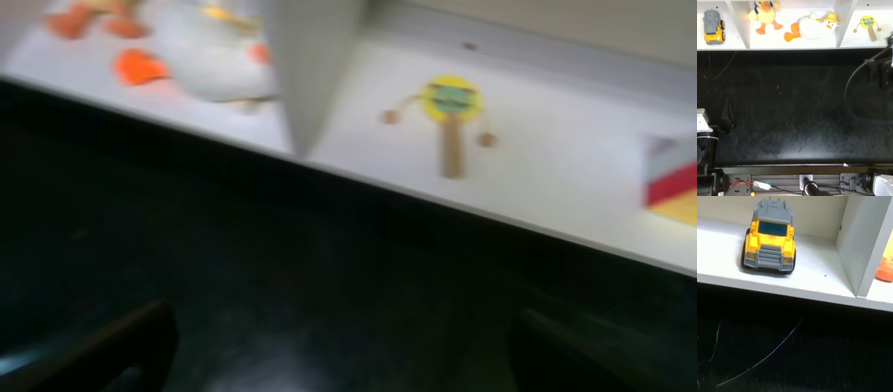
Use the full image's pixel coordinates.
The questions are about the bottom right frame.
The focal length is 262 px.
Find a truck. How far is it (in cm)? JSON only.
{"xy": [770, 236], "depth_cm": 30.8}
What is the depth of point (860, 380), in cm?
32.1
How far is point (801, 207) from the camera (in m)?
0.448
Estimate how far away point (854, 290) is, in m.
0.317
